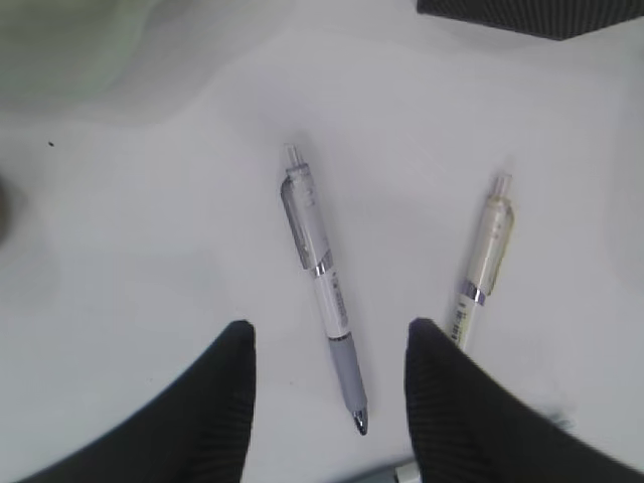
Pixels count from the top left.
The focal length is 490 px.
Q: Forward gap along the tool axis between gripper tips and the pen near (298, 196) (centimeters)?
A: About 11 cm.
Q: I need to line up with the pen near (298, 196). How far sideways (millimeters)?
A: Left by 14 mm.
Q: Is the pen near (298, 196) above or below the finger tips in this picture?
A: Above.
